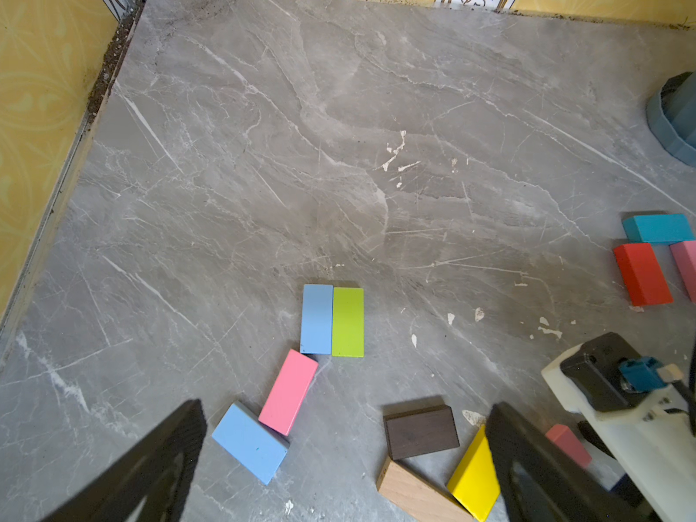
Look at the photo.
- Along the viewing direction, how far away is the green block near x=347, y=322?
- 27.7 cm
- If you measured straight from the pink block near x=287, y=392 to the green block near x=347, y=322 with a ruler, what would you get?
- 7.8 cm
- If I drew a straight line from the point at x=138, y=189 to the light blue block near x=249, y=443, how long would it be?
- 27.5 cm
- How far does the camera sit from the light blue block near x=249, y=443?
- 24.5 cm
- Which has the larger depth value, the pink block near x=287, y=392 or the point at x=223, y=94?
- The point at x=223, y=94
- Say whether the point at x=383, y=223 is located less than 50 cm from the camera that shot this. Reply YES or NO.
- YES
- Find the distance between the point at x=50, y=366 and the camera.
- 26.4 cm
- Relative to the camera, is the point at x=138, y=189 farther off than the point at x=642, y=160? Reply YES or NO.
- NO
